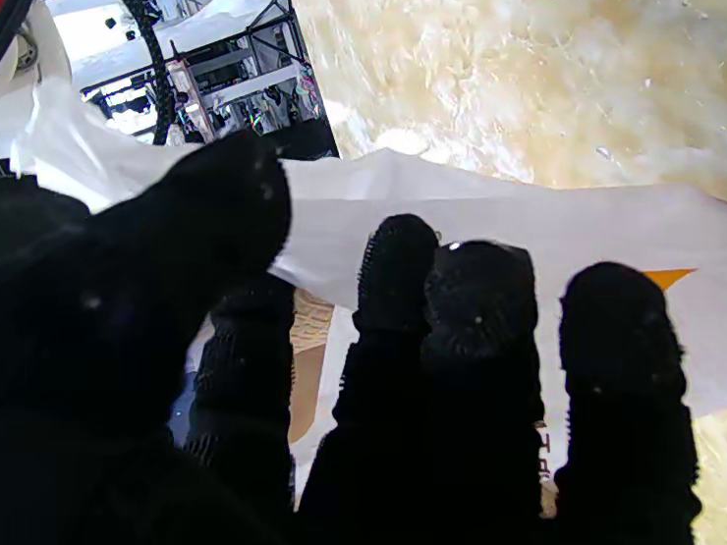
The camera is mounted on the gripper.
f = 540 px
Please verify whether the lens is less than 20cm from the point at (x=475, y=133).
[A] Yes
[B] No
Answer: B
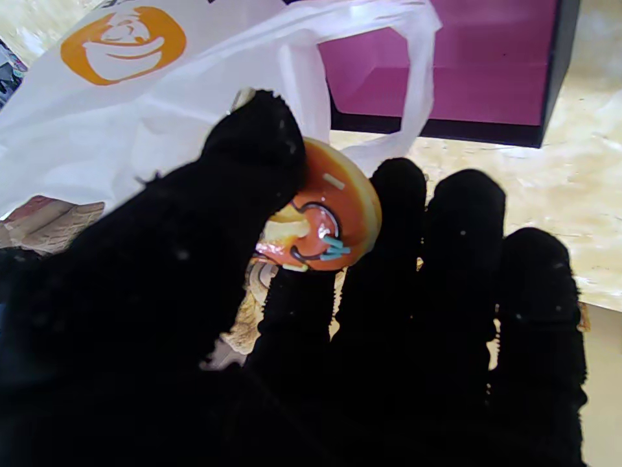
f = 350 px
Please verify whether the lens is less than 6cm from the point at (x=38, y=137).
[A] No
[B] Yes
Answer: A
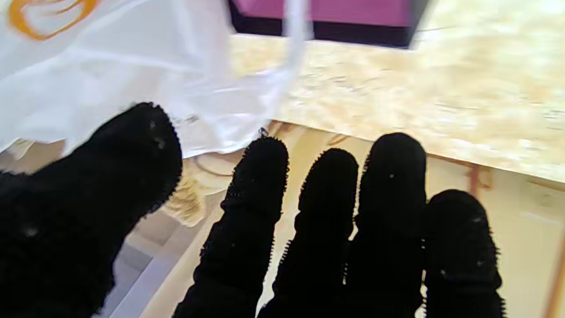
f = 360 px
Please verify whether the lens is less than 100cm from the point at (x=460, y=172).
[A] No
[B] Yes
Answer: B
